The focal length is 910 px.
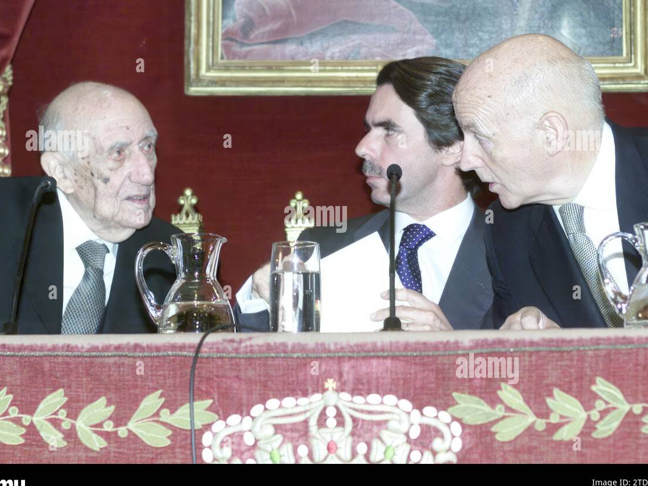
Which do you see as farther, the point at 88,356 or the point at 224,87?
the point at 224,87

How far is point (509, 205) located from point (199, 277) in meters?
0.94

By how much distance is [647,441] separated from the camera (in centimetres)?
111

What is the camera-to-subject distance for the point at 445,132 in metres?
2.79

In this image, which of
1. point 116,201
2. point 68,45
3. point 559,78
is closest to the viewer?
point 559,78

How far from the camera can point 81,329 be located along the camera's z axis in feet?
7.82

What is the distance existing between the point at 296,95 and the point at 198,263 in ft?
4.98

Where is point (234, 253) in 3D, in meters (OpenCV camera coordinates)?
(-0.30, 0.04, 3.05)

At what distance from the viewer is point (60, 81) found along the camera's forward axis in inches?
122

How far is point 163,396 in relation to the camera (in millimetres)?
1172

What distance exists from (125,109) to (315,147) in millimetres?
677

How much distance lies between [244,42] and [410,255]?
1.03m

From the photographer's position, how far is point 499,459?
1119 millimetres

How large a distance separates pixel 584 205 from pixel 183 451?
132cm

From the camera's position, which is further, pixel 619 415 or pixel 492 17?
pixel 492 17

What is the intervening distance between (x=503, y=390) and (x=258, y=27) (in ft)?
7.13

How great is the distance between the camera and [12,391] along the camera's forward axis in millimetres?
1190

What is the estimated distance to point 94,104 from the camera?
8.84 feet

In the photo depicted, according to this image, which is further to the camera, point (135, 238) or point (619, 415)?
point (135, 238)

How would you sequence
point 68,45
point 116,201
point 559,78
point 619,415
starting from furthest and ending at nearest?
1. point 68,45
2. point 116,201
3. point 559,78
4. point 619,415

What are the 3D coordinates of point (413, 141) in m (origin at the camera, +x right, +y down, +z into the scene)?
(0.28, -0.31, 2.80)

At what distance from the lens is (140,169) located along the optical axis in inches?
105

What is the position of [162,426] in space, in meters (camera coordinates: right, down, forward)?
(-0.21, 0.23, 1.16)
